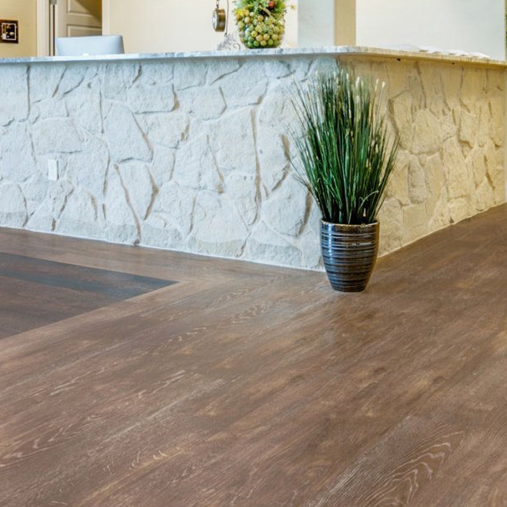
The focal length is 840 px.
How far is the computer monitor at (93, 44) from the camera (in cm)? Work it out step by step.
Edge pixels: (55, 46), (123, 45)
Physical size ≈ 38.8 cm
Size in the image = √((123 - 55)² + (46 - 45)²) = 68 px
Distance from the camera = focal length × physical size / size in the image = 840 × 38.8 / 68 = 479.3 cm
